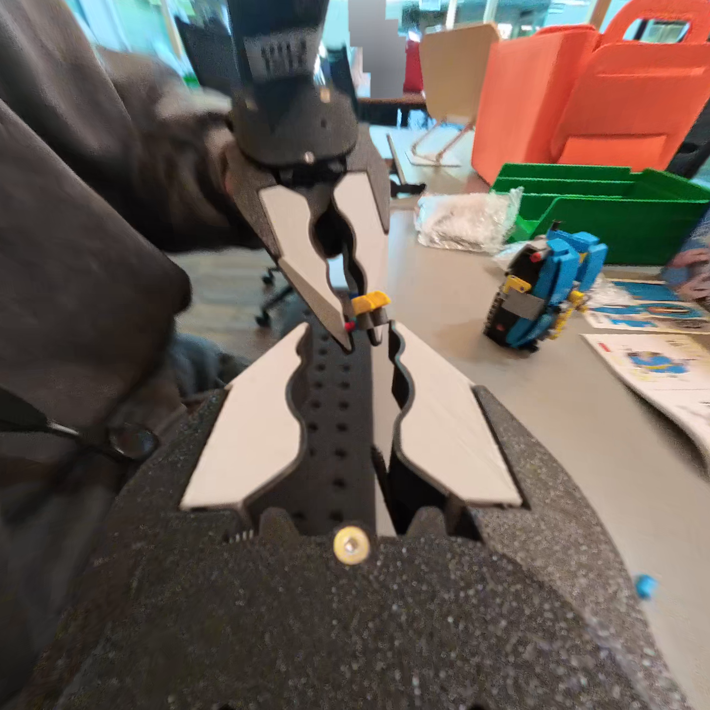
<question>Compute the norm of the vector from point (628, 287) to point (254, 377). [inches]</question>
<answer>22.4 in.</answer>
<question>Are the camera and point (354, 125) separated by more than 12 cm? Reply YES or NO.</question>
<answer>YES.</answer>
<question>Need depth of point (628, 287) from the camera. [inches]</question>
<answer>17.5 in.</answer>
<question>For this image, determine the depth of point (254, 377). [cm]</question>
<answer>9.8 cm.</answer>
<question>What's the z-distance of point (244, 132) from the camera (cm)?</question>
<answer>16.5 cm.</answer>
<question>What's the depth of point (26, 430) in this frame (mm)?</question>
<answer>156 mm.</answer>
